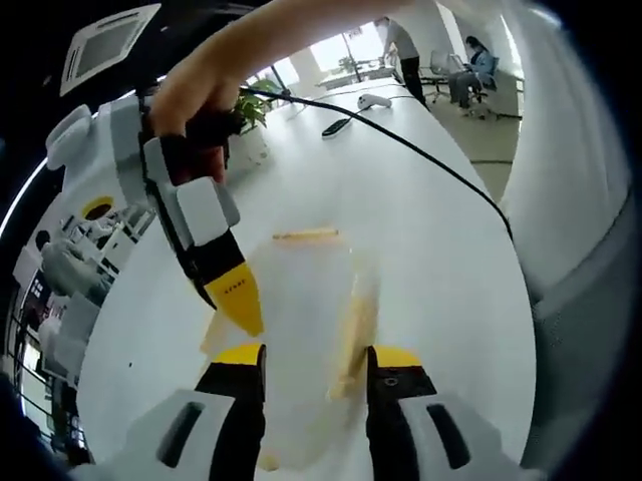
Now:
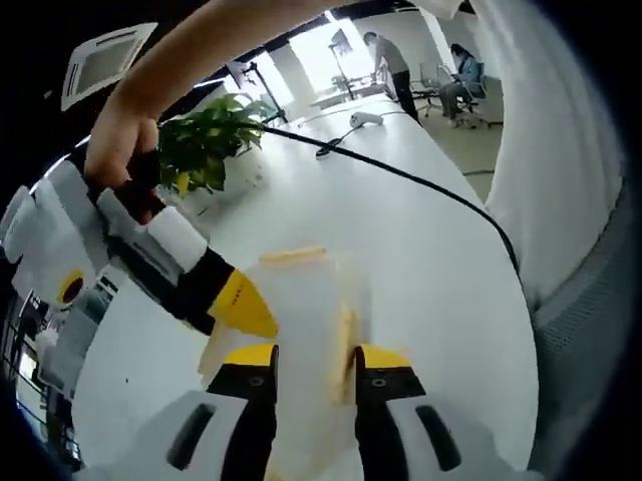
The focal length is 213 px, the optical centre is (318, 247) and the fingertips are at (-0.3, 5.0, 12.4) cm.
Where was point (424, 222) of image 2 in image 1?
[432, 207]
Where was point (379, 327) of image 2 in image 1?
[386, 316]
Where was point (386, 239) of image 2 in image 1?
[394, 223]
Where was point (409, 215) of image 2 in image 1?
[417, 200]
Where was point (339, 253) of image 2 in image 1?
[349, 236]
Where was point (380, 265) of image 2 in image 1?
[388, 250]
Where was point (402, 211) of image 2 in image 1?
[412, 196]
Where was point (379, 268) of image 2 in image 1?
[387, 253]
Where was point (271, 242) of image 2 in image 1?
[276, 221]
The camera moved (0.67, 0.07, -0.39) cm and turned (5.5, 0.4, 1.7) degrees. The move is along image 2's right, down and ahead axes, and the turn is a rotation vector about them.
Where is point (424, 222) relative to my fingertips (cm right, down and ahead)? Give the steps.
Match in image 1: (432, 207)
Lens distortion: too large to triangulate
Depth ≈ 25.2 cm
Right of the camera ≈ 13.9 cm
Down from the camera ≈ -3.2 cm
From the fingertips = (right, down, depth) − fingertips = (13.9, -3.2, 25.2) − (-0.3, 5.0, 12.4) = (14.2, -8.2, 12.8) cm
Is that point where the fingertips would close? no
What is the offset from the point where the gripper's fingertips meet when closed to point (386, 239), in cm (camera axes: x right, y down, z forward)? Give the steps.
Match in image 1: (394, 223)
Lens distortion: small
With the camera's turn undone = (394, 223) rotated by (-5.5, -0.4, -1.7) degrees = (391, 241)
Shift in x = 391 − 386 = 5 px, too small to triangulate
Depth ≈ 25.8 cm
Right of the camera ≈ 8.6 cm
Down from the camera ≈ -1.0 cm
From the fingertips = (right, down, depth) − fingertips = (8.6, -1.0, 25.8) − (-0.3, 5.0, 12.4) = (8.9, -6.0, 13.4) cm
Is that point where the fingertips would close? no
